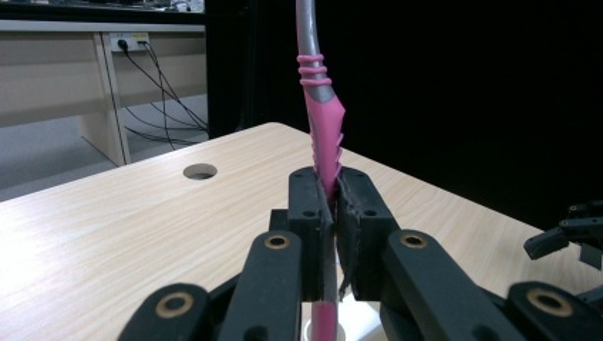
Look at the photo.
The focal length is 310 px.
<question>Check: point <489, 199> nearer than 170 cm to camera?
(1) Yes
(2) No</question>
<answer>1</answer>
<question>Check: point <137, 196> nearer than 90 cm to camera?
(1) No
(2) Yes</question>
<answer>2</answer>
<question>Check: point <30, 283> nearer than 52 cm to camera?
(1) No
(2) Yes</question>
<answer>2</answer>
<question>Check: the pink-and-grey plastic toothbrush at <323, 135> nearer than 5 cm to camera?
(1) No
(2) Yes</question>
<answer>1</answer>
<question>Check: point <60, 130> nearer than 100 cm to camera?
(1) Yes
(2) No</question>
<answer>2</answer>
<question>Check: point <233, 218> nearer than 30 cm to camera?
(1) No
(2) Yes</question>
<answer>1</answer>
